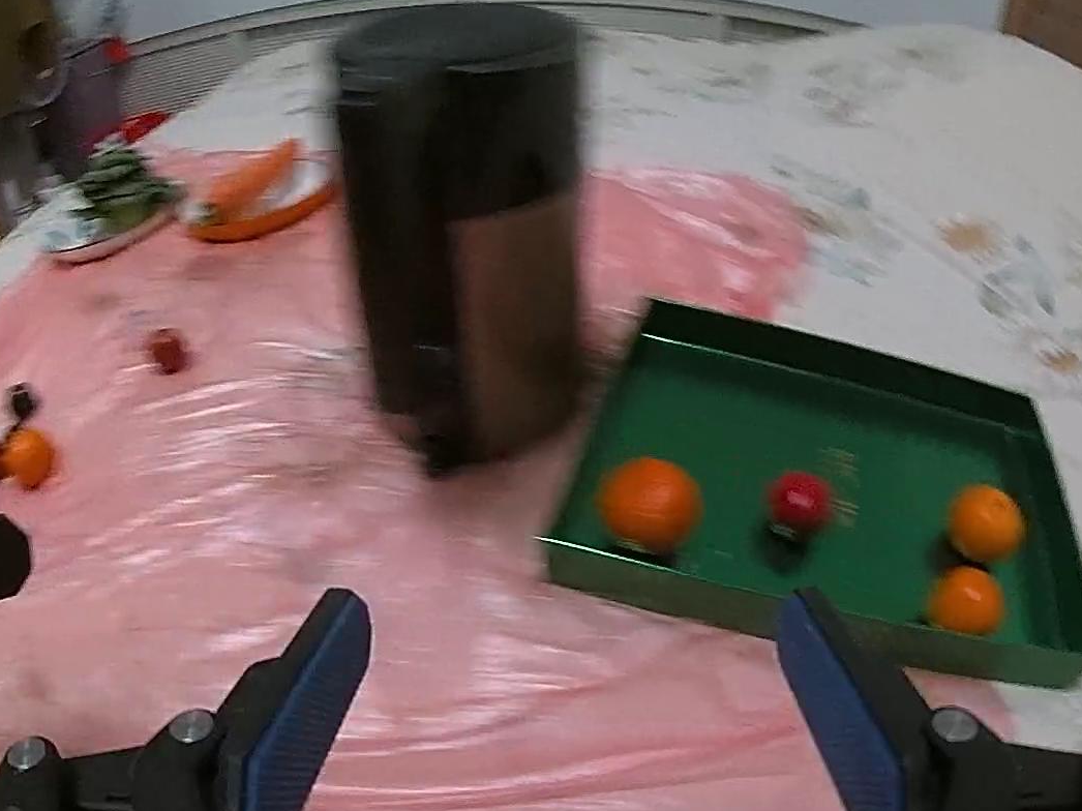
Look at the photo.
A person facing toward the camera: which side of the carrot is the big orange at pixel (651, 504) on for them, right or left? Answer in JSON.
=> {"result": "left"}
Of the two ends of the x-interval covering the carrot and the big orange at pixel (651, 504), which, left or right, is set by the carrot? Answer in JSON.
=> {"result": "left"}
